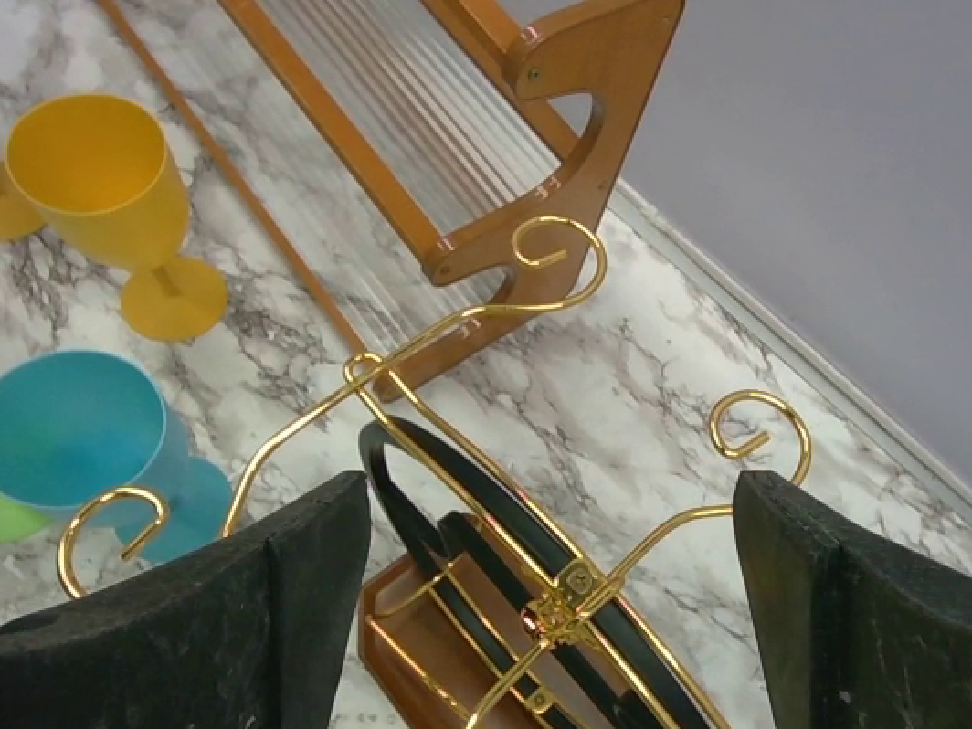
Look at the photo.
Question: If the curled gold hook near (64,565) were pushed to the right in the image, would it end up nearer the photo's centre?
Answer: yes

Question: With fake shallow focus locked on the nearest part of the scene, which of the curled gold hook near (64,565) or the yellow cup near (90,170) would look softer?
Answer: the yellow cup

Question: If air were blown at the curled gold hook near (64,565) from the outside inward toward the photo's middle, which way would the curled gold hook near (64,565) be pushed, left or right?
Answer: right

